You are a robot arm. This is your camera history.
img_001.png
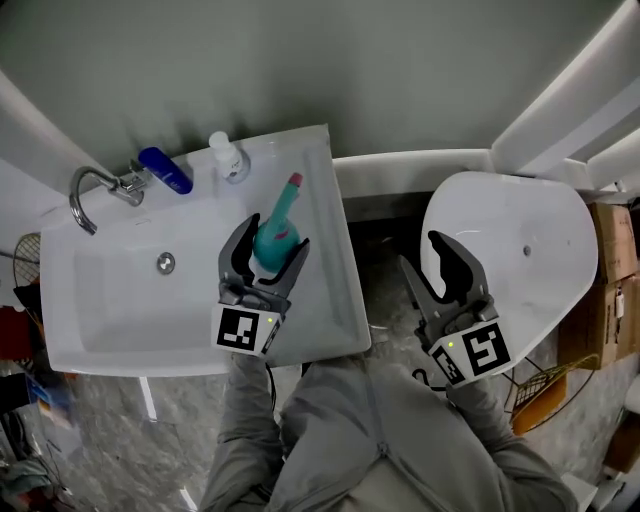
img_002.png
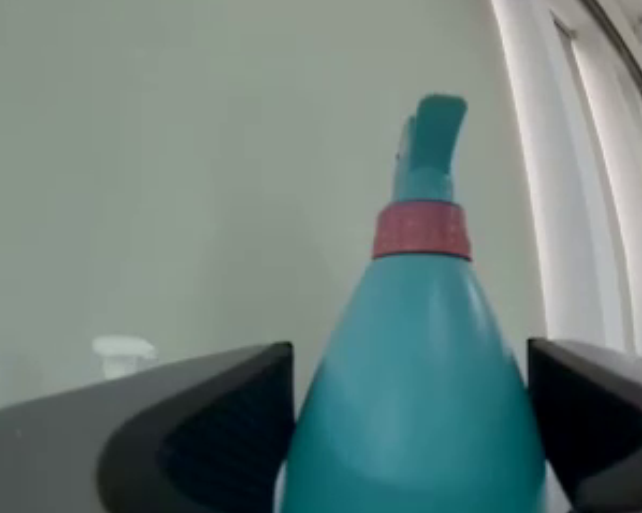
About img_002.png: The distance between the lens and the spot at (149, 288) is 41.6 centimetres.
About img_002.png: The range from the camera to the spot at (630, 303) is 116.7 centimetres.
